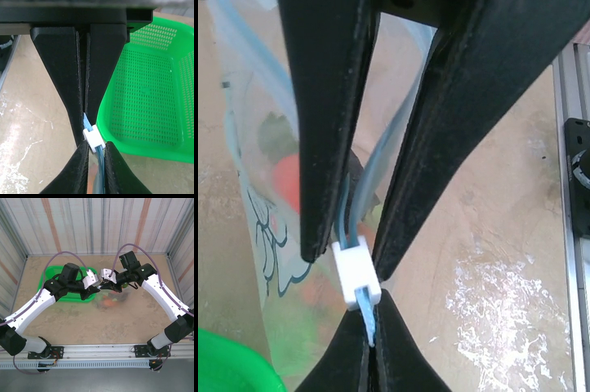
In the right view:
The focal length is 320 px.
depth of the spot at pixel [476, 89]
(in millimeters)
approx. 53 mm
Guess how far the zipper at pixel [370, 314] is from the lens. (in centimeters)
approx. 7 cm
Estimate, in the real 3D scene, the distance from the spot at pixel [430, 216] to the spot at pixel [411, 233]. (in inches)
approx. 13 in
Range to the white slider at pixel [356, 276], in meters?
approx. 0.07 m
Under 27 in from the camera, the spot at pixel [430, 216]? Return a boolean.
true
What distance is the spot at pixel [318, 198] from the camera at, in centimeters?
approx. 7 cm
